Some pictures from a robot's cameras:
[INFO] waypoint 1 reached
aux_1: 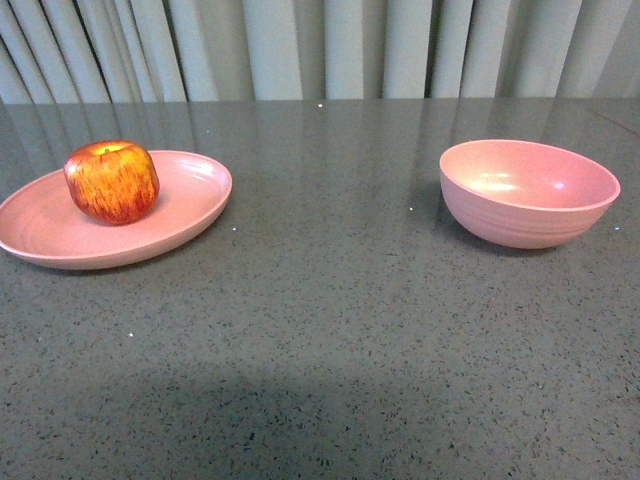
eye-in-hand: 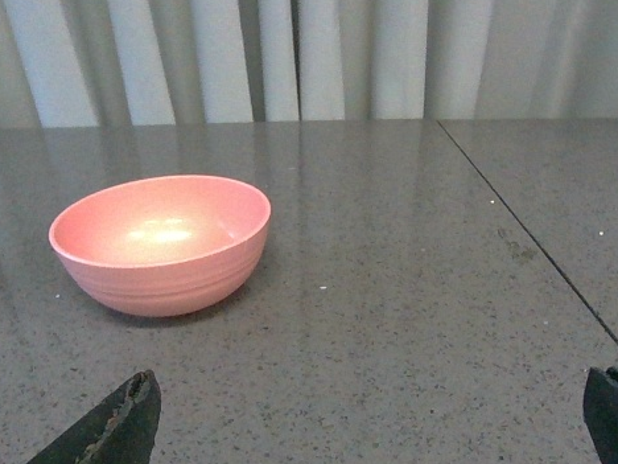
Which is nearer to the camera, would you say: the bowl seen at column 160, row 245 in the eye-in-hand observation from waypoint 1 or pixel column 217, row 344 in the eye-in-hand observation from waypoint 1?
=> pixel column 217, row 344 in the eye-in-hand observation from waypoint 1
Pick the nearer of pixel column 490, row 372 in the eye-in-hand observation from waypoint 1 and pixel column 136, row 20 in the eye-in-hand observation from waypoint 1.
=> pixel column 490, row 372 in the eye-in-hand observation from waypoint 1
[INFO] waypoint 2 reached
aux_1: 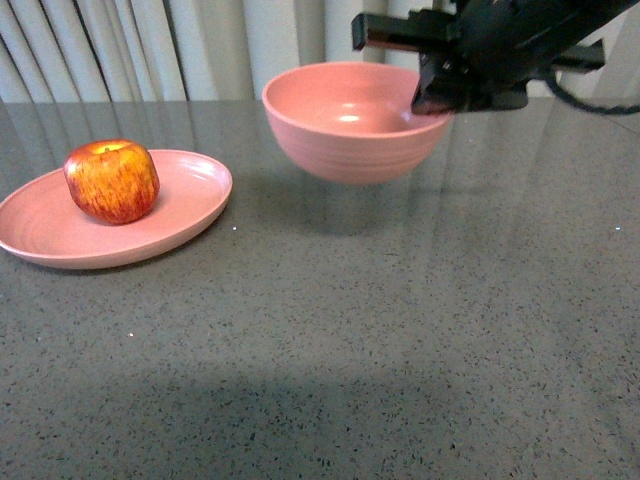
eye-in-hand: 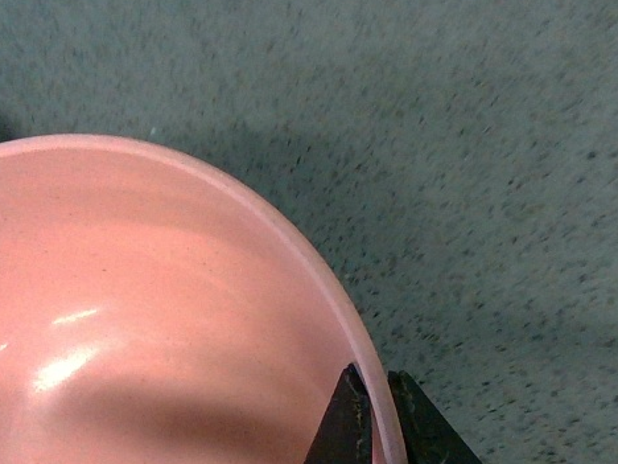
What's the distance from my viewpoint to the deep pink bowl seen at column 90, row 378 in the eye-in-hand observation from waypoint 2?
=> around 0.140 m
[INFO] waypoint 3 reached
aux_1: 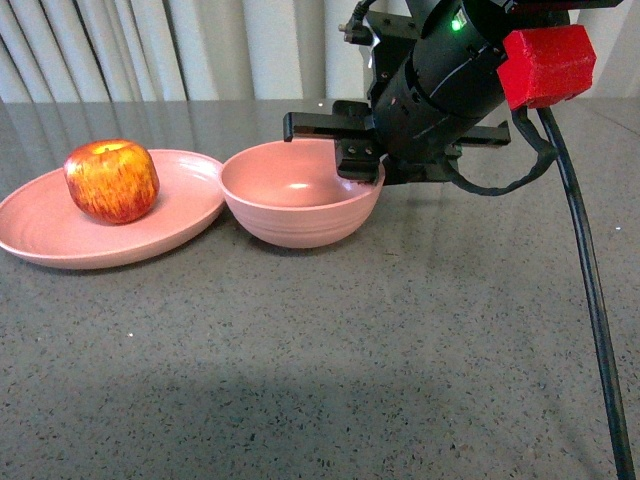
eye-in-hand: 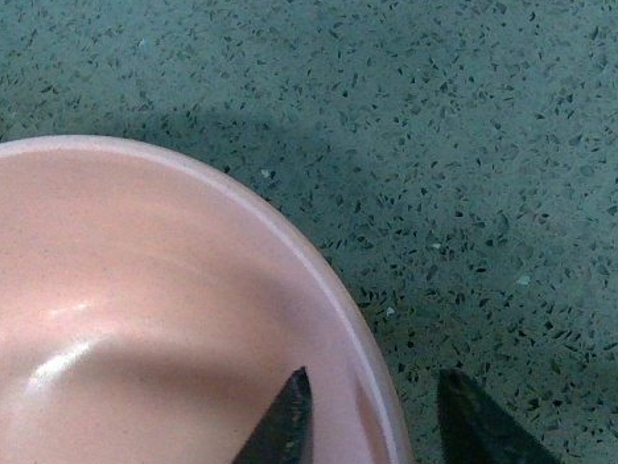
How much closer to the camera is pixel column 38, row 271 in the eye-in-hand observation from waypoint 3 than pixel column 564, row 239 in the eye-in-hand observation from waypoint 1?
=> 0.286 m
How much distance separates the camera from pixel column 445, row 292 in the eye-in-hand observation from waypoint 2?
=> around 0.197 m
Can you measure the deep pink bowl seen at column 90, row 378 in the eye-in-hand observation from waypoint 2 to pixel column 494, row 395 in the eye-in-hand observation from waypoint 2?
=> around 0.131 m
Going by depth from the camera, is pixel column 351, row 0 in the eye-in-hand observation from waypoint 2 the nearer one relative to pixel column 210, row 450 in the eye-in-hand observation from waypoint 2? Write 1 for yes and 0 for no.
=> 0
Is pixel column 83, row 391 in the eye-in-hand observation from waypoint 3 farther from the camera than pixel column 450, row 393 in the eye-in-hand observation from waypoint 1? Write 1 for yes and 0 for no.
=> 0
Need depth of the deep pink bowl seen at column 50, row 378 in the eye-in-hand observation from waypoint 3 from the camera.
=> around 0.140 m
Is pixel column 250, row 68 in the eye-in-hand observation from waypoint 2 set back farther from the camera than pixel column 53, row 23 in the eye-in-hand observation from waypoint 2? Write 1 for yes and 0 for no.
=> 0
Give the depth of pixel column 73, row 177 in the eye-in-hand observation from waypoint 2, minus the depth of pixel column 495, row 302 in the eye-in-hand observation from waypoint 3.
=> -0.022 m
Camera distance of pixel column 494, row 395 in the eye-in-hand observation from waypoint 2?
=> around 0.179 m
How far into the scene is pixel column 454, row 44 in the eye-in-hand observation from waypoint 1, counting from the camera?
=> around 0.710 m
